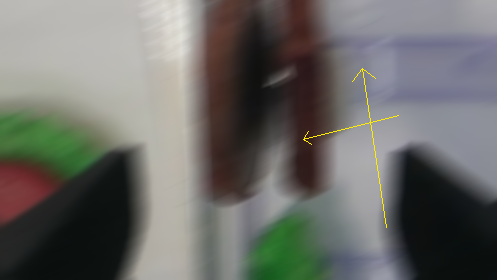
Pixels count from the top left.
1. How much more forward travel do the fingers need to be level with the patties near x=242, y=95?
72 mm.
